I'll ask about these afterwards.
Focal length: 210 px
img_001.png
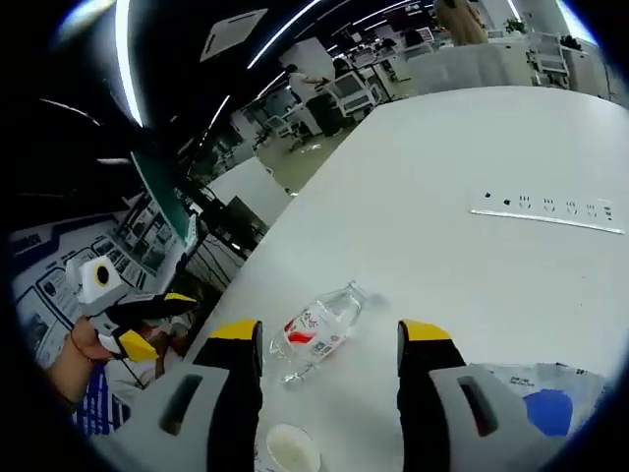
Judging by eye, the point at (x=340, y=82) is 85in from the camera.
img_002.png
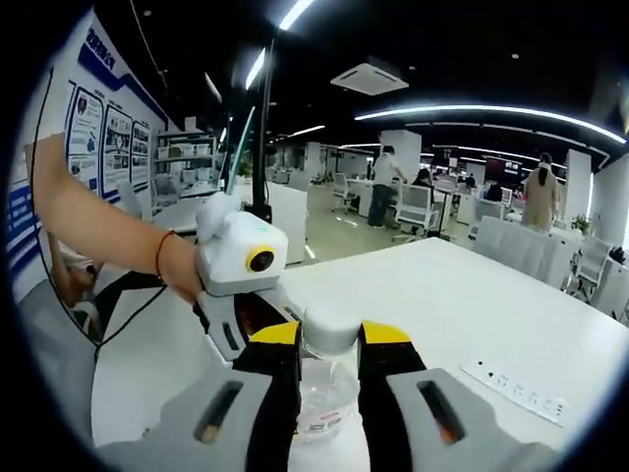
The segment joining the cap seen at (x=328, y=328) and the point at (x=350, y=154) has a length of 224in.
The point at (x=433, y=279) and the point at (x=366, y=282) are 8in apart.
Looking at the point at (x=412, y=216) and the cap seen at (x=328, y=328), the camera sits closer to the cap seen at (x=328, y=328).
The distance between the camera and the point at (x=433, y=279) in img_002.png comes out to 20in.
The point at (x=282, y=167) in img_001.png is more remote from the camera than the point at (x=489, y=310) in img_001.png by 144in.
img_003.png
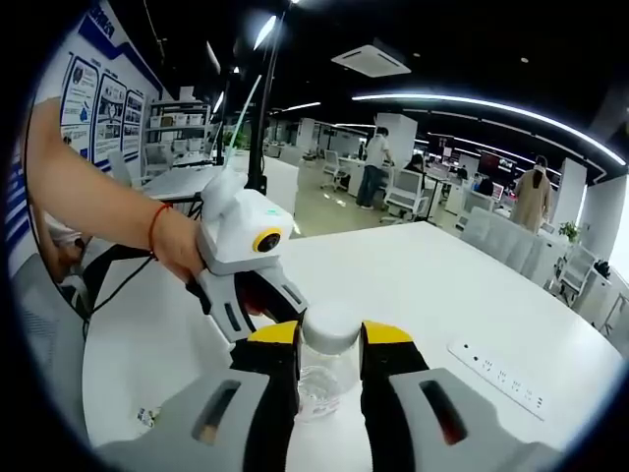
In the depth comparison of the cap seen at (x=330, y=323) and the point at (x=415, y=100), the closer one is the cap seen at (x=330, y=323).
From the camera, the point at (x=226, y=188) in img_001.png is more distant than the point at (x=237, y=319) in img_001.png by 56in.
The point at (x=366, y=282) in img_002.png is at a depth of 19in.
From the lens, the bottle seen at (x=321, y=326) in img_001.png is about 8in away.
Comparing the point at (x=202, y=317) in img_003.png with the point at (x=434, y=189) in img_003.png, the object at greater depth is the point at (x=434, y=189) in img_003.png.
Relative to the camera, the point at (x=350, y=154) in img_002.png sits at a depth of 211in.
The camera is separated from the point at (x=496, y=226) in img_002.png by 28in.
